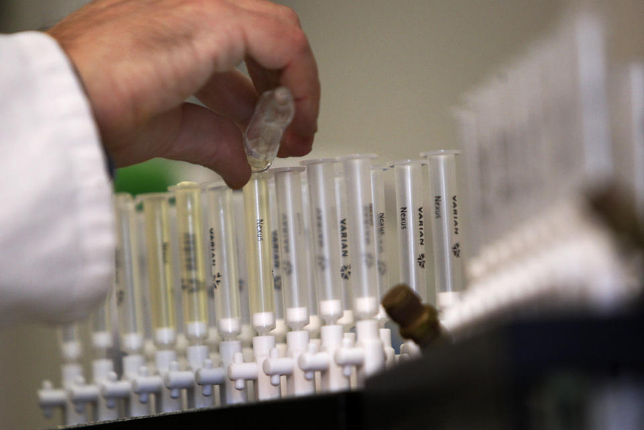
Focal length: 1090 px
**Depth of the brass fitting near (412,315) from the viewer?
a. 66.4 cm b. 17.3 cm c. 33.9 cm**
c

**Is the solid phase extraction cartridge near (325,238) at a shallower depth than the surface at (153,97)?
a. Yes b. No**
b

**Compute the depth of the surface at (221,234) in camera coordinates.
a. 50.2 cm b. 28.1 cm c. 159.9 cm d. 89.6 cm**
a

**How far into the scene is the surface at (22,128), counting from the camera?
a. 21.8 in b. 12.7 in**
b

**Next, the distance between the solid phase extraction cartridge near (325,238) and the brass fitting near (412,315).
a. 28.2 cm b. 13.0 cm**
b

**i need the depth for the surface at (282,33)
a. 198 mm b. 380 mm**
b

